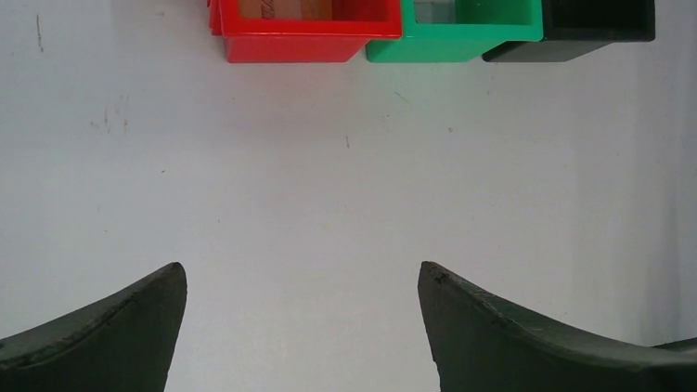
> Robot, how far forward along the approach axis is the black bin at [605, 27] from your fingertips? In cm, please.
28.2 cm
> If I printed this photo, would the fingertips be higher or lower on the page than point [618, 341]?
Higher
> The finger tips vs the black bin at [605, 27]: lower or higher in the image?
Lower
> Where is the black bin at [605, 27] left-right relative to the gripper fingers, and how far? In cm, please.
Right: 27.4 cm
